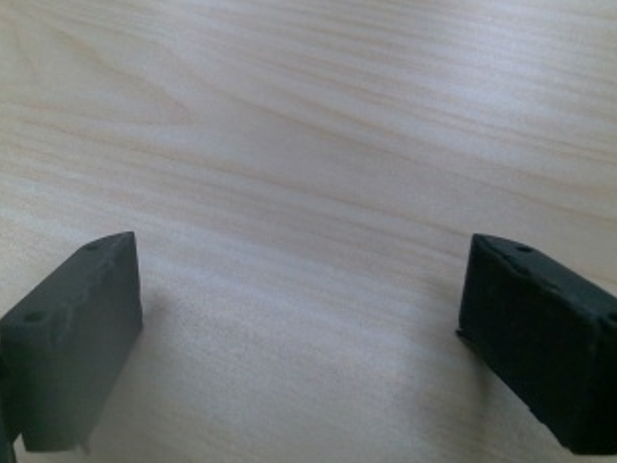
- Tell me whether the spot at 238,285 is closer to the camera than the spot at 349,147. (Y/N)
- Y
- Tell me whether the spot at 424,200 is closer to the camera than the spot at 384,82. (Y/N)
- Y
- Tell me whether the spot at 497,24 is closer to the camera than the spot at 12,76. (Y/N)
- N
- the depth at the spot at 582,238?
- 13 centimetres
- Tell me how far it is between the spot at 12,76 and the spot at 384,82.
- 13 centimetres
